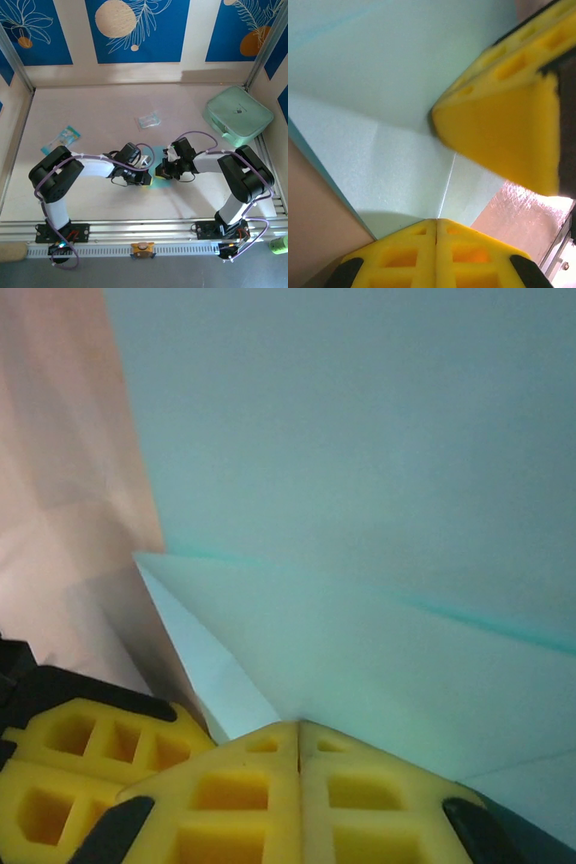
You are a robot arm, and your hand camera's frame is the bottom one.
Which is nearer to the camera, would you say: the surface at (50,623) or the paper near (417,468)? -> The paper near (417,468).
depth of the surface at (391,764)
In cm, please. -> 7 cm, roughly.
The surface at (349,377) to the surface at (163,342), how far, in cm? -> About 4 cm apart.
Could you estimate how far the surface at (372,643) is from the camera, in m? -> About 0.07 m.
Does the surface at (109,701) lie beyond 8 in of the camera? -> No
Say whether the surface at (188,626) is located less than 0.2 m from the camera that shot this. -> Yes
